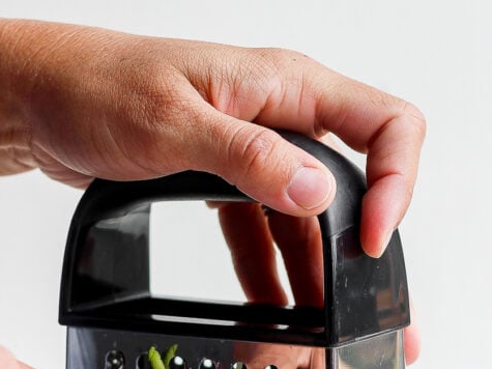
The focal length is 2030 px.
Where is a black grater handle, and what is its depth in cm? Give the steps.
Pixel: (126, 250)
Edge pixels: (69, 240), (403, 262)
Size in the image = √((403 − 69)² + (262 − 240)²) = 335 px
Physical size ≈ 10.8 cm
Depth = focal length × physical size ÷ size in the image = 2030 × 10.8 ÷ 335 = 65.4 cm
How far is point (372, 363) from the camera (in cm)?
64.1
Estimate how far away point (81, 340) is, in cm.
67.9
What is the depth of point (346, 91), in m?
0.69
